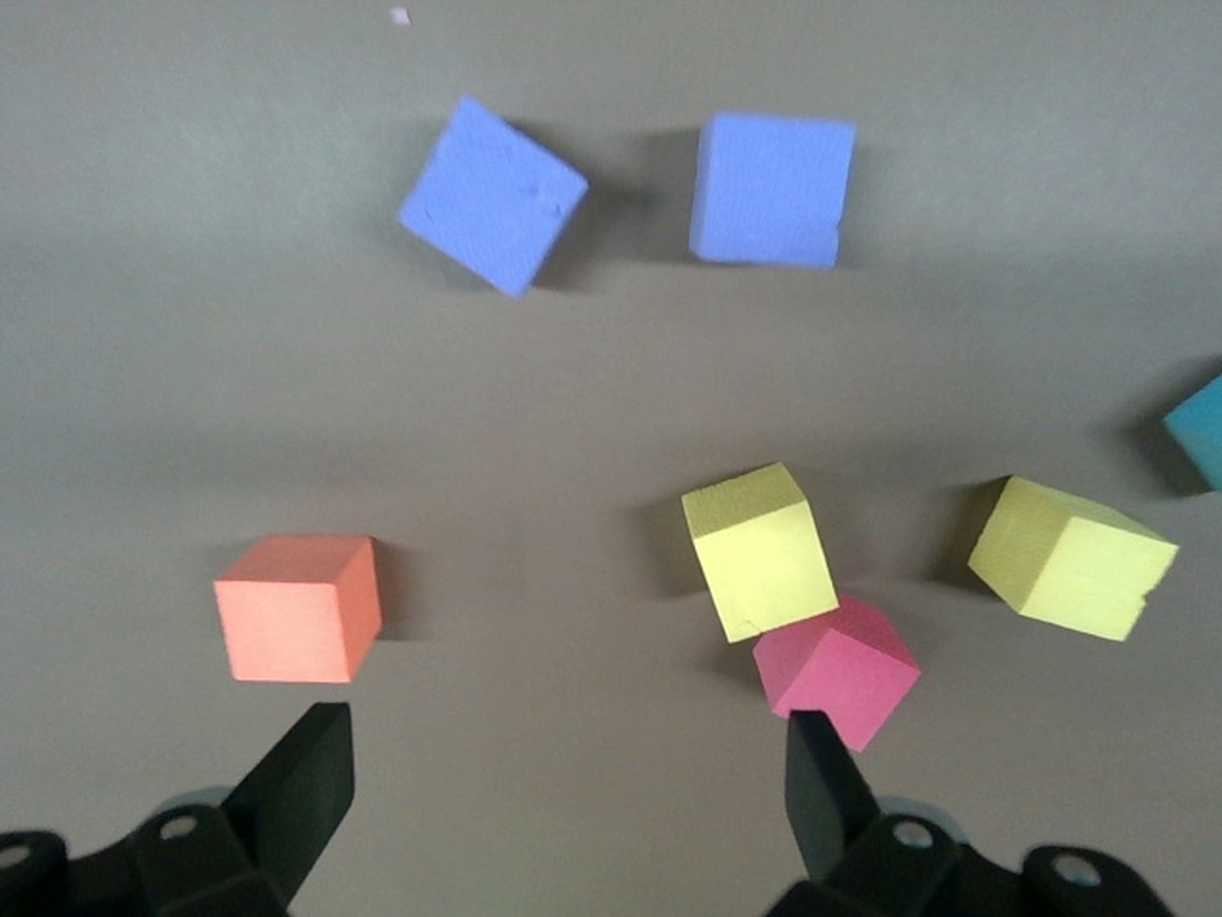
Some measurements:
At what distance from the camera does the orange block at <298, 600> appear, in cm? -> 37.7 centimeters.
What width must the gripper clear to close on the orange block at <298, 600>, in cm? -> roughly 8.4 centimeters
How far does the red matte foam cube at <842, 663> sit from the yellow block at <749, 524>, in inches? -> Roughly 3.8 inches.
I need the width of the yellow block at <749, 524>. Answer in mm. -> Looks like 59 millimeters.
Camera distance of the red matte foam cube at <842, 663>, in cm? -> I'd say 39.1 centimeters.
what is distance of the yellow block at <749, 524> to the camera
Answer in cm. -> I'd estimate 36.5 centimeters.
